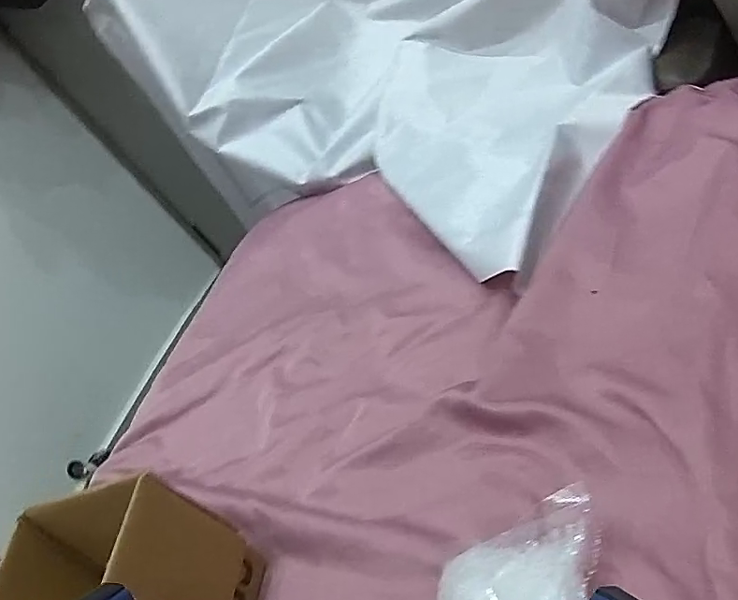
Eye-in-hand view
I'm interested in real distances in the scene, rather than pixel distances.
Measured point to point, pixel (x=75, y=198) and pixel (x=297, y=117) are 102.6 cm apart.
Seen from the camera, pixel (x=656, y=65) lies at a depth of 51.0 cm.
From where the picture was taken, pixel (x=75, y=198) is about 150.7 cm away.
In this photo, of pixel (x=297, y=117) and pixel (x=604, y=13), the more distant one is pixel (x=297, y=117).
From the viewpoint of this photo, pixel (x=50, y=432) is 139.4 cm away.
